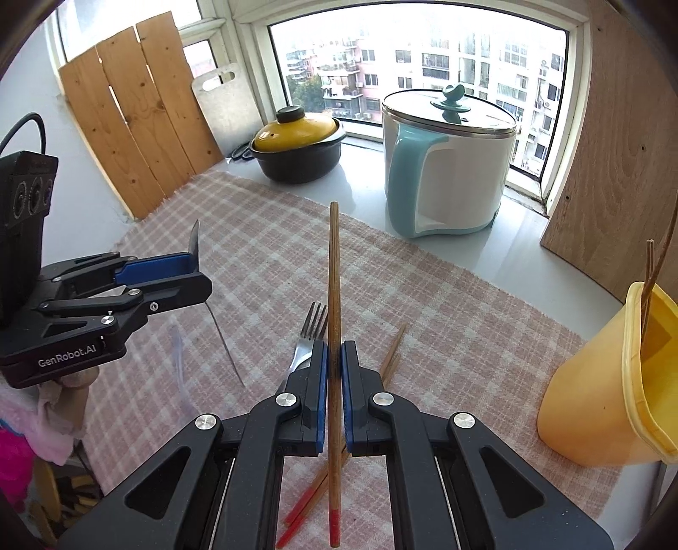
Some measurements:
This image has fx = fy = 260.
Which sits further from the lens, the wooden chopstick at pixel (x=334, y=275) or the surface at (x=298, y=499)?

the surface at (x=298, y=499)

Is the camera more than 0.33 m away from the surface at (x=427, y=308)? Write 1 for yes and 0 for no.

0

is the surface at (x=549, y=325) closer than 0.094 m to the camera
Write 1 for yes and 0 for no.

0

